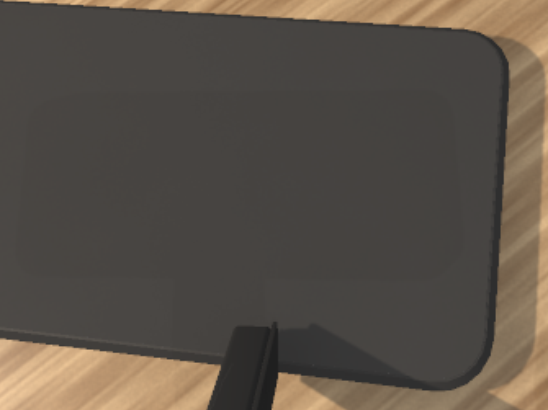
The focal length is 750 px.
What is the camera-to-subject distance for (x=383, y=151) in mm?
155

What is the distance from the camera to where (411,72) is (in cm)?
15.8

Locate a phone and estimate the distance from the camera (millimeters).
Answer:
[161, 185], 164 millimeters

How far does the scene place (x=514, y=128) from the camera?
15.9cm

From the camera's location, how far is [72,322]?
0.526 ft

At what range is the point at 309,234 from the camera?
15.4 cm

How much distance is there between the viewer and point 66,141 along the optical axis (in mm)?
172
